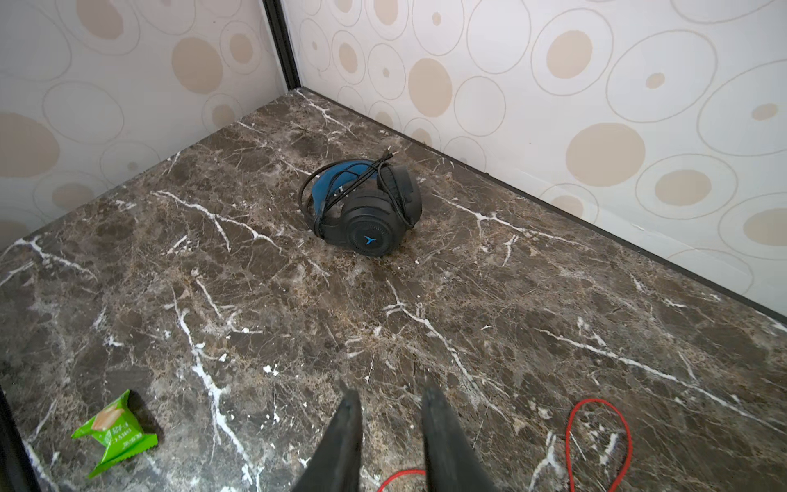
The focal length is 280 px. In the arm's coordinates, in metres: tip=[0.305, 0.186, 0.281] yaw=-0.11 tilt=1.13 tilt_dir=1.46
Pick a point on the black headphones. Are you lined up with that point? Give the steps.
Black headphones: at (366, 208)
Where the gripper would land if lowered vertically: (391, 449)
Gap right in the image ≈ -0.033 m
Gap up in the image ≈ 0.249 m
Image right, in the arm's axes = (cos(yaw), sin(yaw)) = (cos(-0.11), sin(-0.11)) = (0.994, -0.110)
Image up, in the arm's axes = (-sin(yaw), cos(yaw)) = (0.110, 0.994)
Move = gap right × image right + gap up × image up = -0.033 × (0.994, -0.110) + 0.249 × (0.110, 0.994) = (-0.005, 0.251) m
New position = tip + move = (0.305, 0.186) + (-0.005, 0.251) = (0.300, 0.437) m
Distance to move = √((-0.005)² + 0.251²) = 0.251 m
Lined up (within 0.02 m)? 0.251 ≥ 0.02, so no
